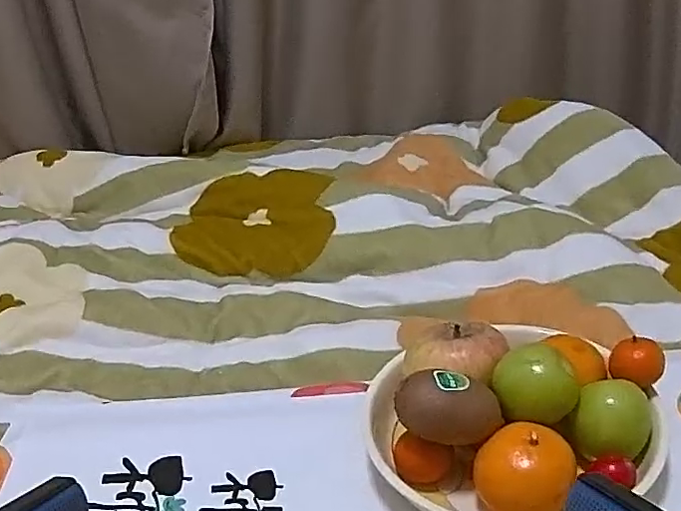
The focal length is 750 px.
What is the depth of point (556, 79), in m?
1.489
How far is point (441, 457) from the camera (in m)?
0.440
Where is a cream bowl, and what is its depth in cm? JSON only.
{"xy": [384, 462], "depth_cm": 44.3}
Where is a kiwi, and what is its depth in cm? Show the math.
Pixel: (449, 407)
Edges: (394, 401), (501, 413)
Size in pixels = √((501 − 394)² + (413 − 401)²) = 108 px
True size ≈ 6.3 cm
Distance from the camera = focal length × true size ÷ size in pixels = 750 × 6.3 ÷ 108 = 43.8 cm
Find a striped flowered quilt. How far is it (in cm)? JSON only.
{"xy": [237, 260], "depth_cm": 107.4}
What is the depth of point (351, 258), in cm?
102.1
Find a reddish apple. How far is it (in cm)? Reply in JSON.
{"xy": [454, 342], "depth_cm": 47.1}
